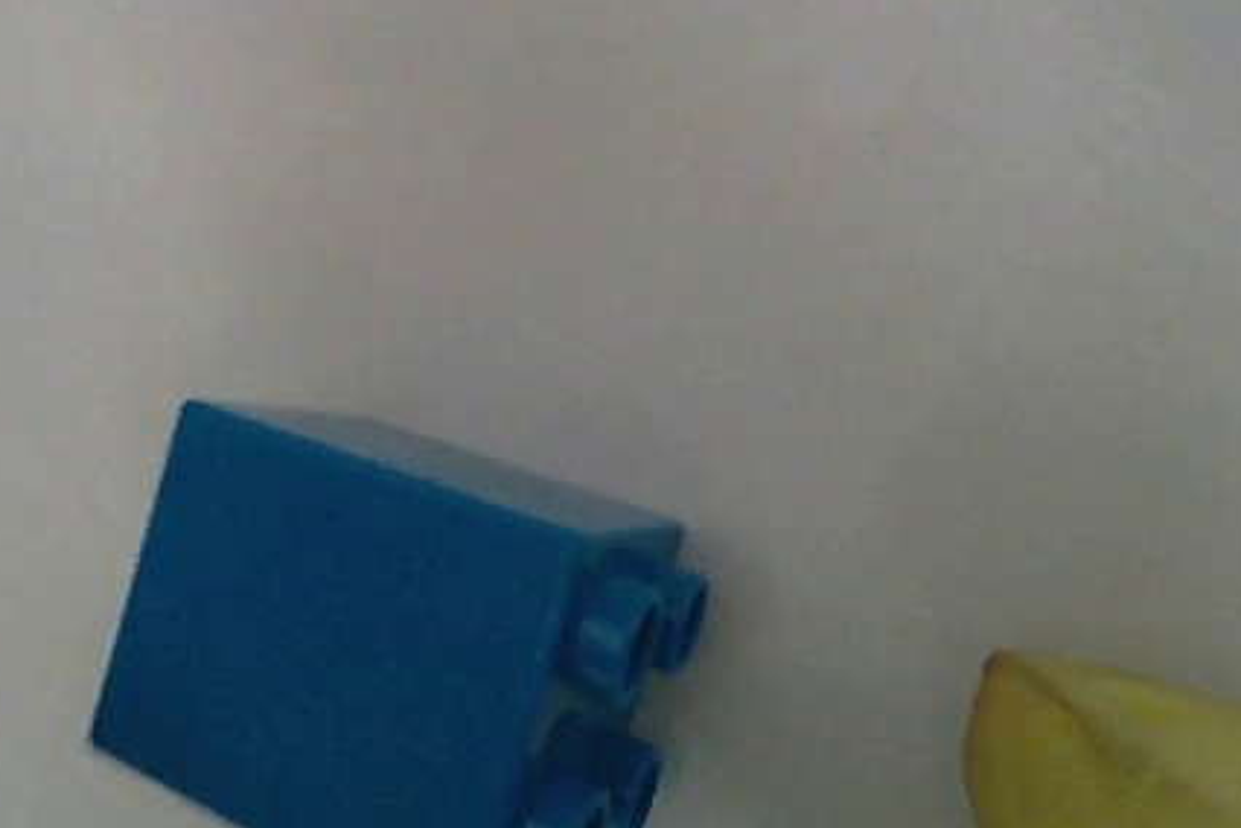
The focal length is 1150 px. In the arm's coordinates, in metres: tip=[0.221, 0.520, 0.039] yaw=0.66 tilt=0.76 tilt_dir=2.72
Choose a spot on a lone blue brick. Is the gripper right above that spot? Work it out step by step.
Lone blue brick: at (336, 660)
Going straight down, the gripper lands at: (477, 704)
Gap right in the image ≈ -0.008 m
Gap up in the image ≈ 0.005 m
Image right, in the arm's axes = (cos(yaw), sin(yaw)) = (cos(0.66), sin(0.66)) = (0.790, 0.613)
Image up, in the arm's axes = (-sin(yaw), cos(yaw)) = (-0.613, 0.790)
Move = gap right · image right + gap up · image up = -0.008 · (0.790, 0.613) + 0.005 · (-0.613, 0.790) = (-0.009, -0.001) m
Goal = tip + move = (0.221, 0.520) + (-0.009, -0.001) = (0.212, 0.519) m
Distance to move = √((-0.009)² + (-0.001)²) = 0.009 m
Lined up (within 0.02 m)? 0.009 < 0.02, so yes
